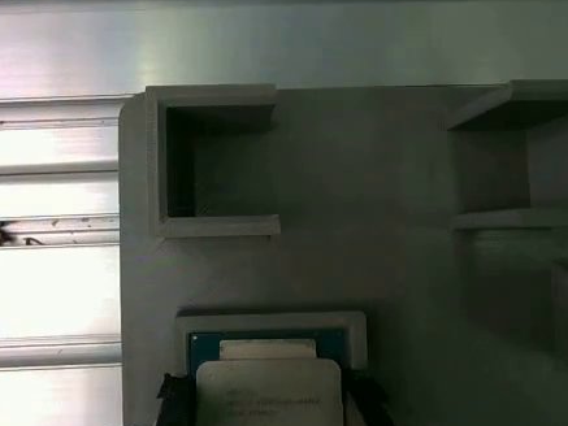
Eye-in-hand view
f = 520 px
The distance separating the point at (169, 395) and the cpu at (268, 420) is roughly 3.0 cm.
The camera sees the point at (156, 370) at a depth of 16.1 cm.
In the comparison between the cpu at (268, 420) and the point at (530, 353), the closer to the camera is the cpu at (268, 420).
The distance between the camera and the point at (131, 138) comes out to 16.4 cm.
Of the two, the point at (169, 395) and the point at (456, 357), the one nearest the camera is the point at (169, 395).
